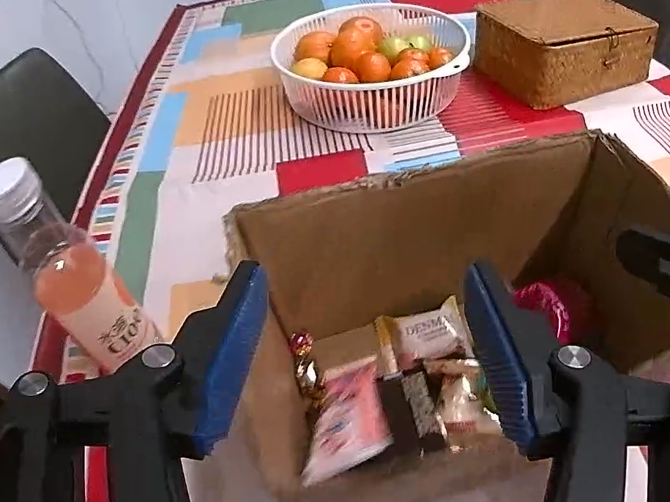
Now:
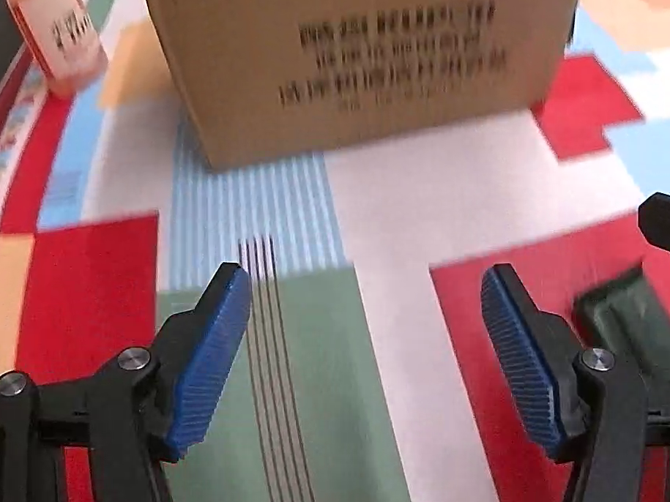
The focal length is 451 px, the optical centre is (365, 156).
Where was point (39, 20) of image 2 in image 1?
[83, 329]
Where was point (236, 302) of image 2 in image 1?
on the gripper
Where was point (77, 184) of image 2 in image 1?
out of view
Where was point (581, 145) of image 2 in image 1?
hidden
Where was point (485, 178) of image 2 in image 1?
out of view
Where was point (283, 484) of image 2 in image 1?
out of view
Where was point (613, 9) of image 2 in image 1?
out of view
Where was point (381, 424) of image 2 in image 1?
out of view
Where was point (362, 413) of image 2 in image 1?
out of view
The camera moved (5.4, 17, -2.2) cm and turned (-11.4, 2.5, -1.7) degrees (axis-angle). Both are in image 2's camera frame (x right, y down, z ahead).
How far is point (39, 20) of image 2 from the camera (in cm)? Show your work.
In image 1: (83, 329)
Lens distortion: too large to triangulate
Depth ~ 27.7 cm
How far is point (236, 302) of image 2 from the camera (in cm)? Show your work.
In image 1: it moves with the camera, so can't triangulate
Depth ~ 10.8 cm
